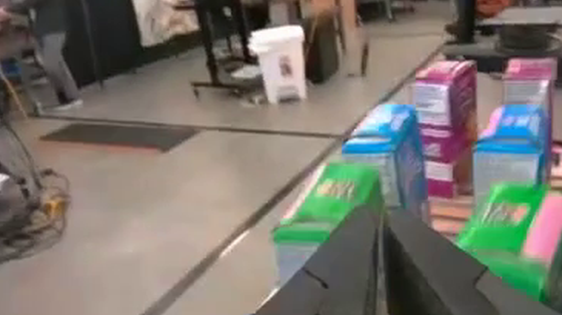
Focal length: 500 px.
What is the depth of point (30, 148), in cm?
378.8
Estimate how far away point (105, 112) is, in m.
4.38
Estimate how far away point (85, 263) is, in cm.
228.1
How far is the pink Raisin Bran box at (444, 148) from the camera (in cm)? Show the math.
Real span ≈ 13.0 cm
Edge pixels: (444, 62), (444, 197)
Span in the image = 197 − 62 = 135 px
Distance from the camera = focal length × real span ÷ span in the image = 500 × 13.0 ÷ 135 = 48.1 cm
